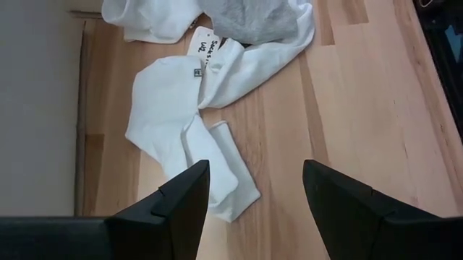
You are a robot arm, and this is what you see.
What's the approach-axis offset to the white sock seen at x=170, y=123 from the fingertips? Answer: Close to 13.4 centimeters.
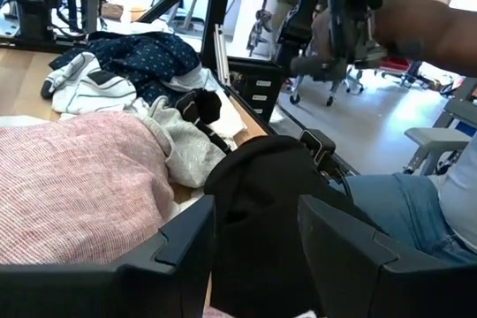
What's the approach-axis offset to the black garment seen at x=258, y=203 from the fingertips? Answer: Close to 10.9 centimeters.
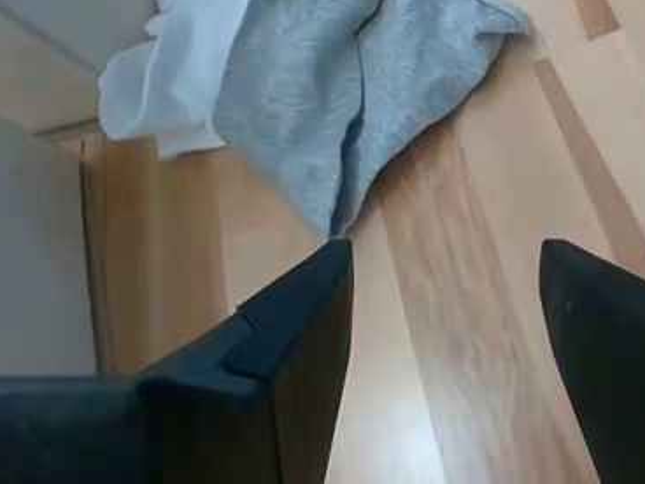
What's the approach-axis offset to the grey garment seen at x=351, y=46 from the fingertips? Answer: Close to 20.5 centimeters.
